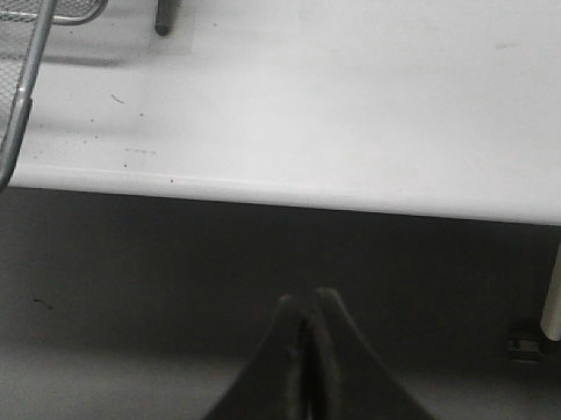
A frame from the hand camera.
<question>Camera-wise, the table located at column 400, row 70 or the spot at pixel column 410, row 281, which is closer?</question>
<answer>The nearer one is the table located at column 400, row 70.</answer>
<question>Along the viewing direction, how far away is the rack located at column 16, row 105?</question>
<answer>Roughly 256 millimeters.</answer>
<question>From the camera, how far is the spot at pixel column 91, row 408?</question>
<answer>1003 millimeters, roughly.</answer>
<question>Do you think the spot at pixel column 112, row 78 or the spot at pixel column 438, row 341 is closer to the camera?</question>
<answer>Pretty sure it's the spot at pixel column 112, row 78.</answer>
<question>Where along the depth axis is the spot at pixel column 145, row 370, counting from the camera?</question>
<answer>1019 millimeters or so.</answer>
<question>I'm checking: the spot at pixel column 126, row 106 further than 200 millimeters from the camera?</question>
<answer>yes</answer>
